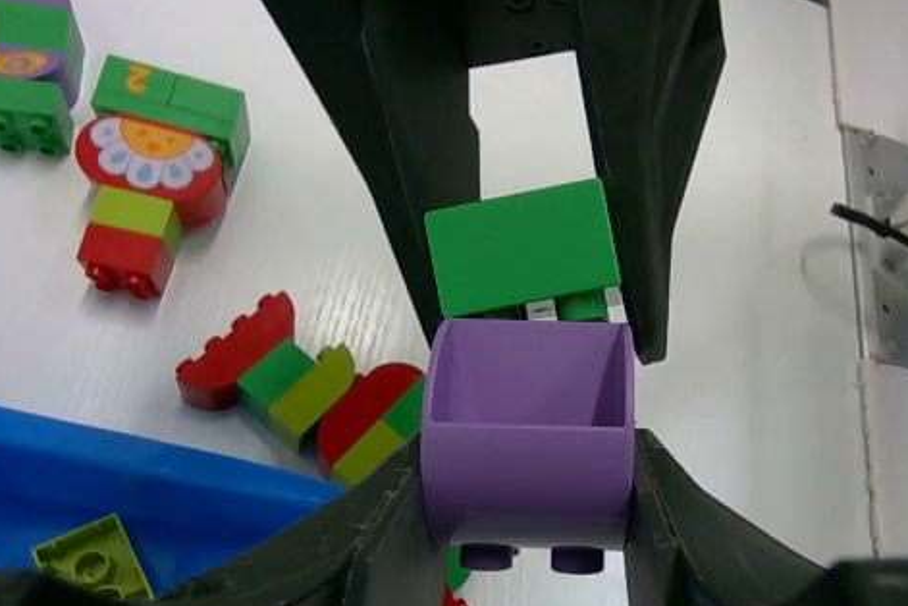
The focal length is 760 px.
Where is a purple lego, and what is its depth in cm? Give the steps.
Pixel: (529, 400)
Endpoints: (524, 545), (531, 322)
Span in pixels = √((531 - 524)² + (545 - 322)²) = 223 px
Real span ≈ 3.7 cm
Distance from the camera = focal length × real span / span in pixels = 760 × 3.7 / 223 = 12.6 cm
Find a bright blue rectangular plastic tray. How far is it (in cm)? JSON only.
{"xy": [27, 477], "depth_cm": 28.7}
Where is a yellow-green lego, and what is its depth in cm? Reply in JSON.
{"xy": [95, 558], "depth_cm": 30.4}
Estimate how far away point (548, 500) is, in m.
0.12
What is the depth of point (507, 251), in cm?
13.3
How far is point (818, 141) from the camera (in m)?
0.58
